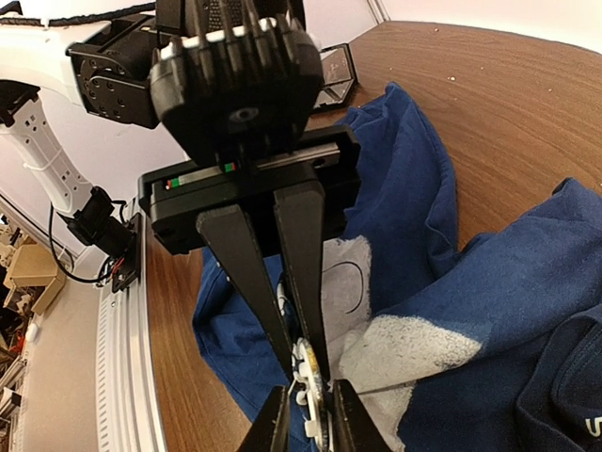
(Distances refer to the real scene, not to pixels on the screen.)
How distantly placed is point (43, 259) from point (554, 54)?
1150 mm

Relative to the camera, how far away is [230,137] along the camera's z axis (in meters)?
0.077

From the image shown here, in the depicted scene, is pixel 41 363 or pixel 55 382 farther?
pixel 41 363

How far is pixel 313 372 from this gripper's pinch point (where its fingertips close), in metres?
0.008

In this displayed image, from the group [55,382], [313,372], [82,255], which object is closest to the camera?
[313,372]

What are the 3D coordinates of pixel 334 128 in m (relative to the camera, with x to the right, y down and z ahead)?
(0.013, -0.043, 0.140)

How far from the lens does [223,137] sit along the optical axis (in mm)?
76

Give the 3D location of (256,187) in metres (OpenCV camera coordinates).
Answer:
(-0.019, -0.014, 0.124)

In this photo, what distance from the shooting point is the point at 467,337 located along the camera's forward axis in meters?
0.120

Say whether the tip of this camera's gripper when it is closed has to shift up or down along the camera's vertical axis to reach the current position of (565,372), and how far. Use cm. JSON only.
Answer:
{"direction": "down", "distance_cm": 2.3}

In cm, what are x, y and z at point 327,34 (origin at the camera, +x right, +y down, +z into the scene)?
(5.3, -44.7, 66.6)

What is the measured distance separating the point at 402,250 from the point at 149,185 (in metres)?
0.196

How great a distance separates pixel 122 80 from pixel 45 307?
78.4 cm

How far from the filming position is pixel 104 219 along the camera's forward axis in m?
0.464

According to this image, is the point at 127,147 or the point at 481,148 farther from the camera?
the point at 127,147

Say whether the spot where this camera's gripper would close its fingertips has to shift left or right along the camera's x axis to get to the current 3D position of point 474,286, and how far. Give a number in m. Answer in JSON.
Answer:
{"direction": "right", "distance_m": 0.079}

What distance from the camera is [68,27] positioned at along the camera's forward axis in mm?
164

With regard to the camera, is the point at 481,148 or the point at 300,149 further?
the point at 481,148

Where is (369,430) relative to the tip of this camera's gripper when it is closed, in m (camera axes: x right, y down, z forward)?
(0.013, -0.007, -0.030)

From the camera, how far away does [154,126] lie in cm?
19.0

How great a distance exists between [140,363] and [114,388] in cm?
6.1

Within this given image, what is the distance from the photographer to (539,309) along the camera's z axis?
11.7 cm

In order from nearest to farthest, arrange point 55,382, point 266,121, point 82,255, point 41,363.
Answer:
point 266,121
point 55,382
point 41,363
point 82,255

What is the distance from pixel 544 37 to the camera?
35.1 cm

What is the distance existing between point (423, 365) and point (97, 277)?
63.3 cm

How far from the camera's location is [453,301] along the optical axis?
0.137m

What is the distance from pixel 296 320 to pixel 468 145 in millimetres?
269
